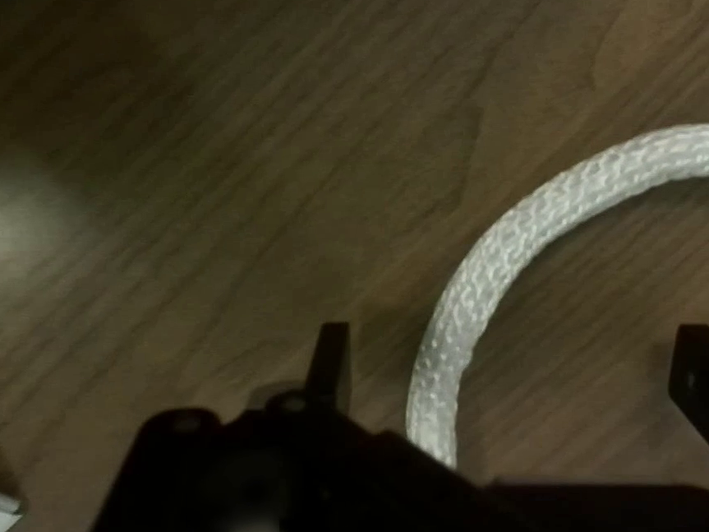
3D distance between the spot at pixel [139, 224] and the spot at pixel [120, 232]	0.2 in
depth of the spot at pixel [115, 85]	6.3 in
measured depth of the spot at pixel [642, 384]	6.6 in
